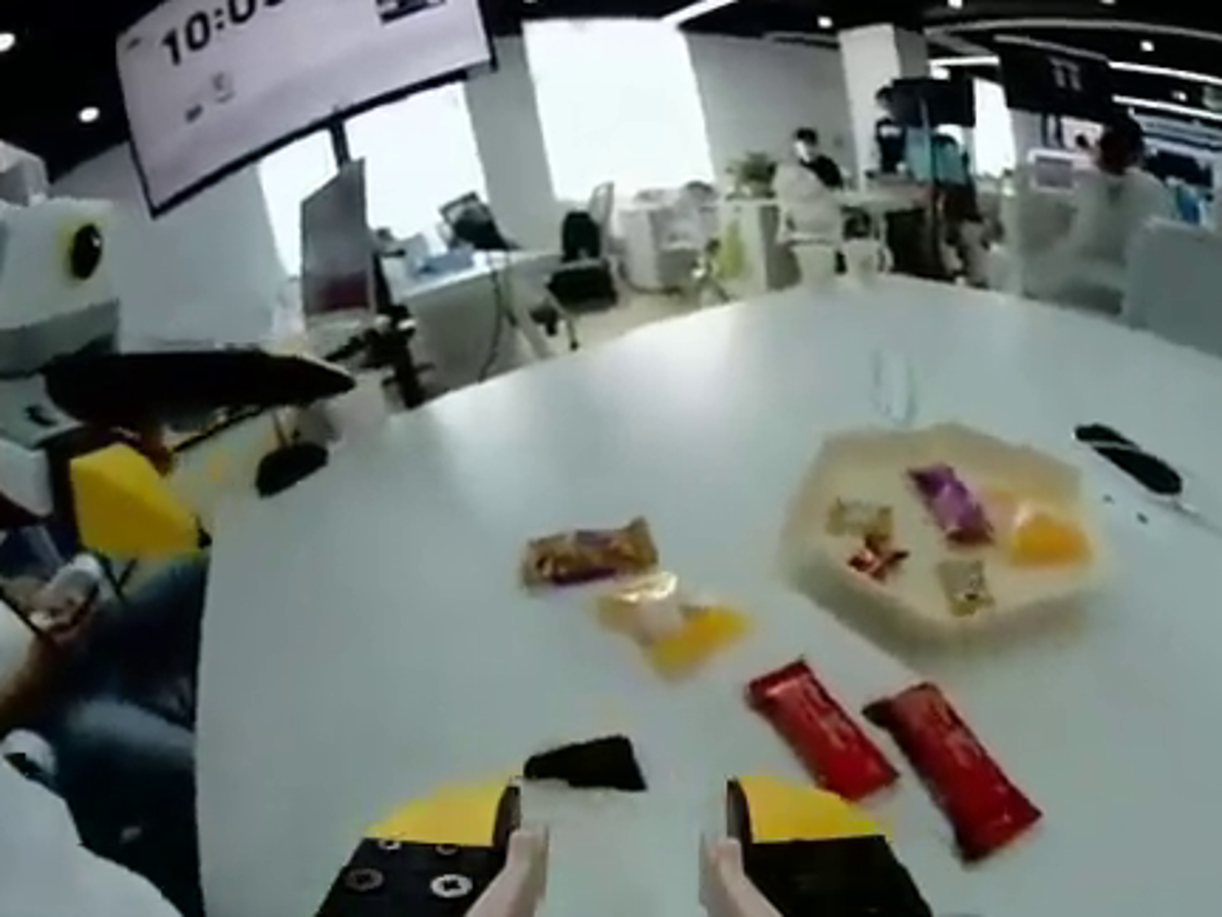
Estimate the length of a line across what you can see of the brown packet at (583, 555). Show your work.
Actual span: about 8.4 cm
Endpoints: (522, 565), (654, 545)
Apparent span = sqrt((654 - 522)^2 + (565 - 545)^2) = 134 px
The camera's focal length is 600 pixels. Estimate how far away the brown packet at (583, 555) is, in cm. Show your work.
Depth = focal length * actual span / apparent span = 600 * 8.4 / 134 = 37.6 cm
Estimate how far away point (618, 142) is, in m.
4.74
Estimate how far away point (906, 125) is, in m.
3.09
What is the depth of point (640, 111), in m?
4.71
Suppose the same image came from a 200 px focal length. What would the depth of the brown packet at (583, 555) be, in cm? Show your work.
Depth = focal length * actual span / apparent span = 200 * 8.4 / 134 = 12.5 cm
